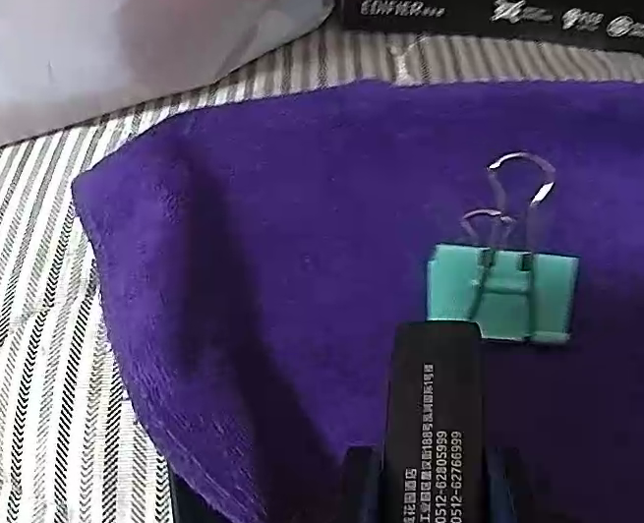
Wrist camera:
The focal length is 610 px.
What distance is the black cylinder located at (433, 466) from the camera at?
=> 111 mm.
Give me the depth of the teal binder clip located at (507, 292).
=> Its depth is about 164 mm.
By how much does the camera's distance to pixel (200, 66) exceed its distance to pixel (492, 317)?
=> 71 mm behind.
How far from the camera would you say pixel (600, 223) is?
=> The depth is 198 mm.
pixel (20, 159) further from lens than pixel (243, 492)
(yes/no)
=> Yes
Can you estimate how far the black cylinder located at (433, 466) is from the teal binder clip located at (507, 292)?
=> Looks like 69 mm.
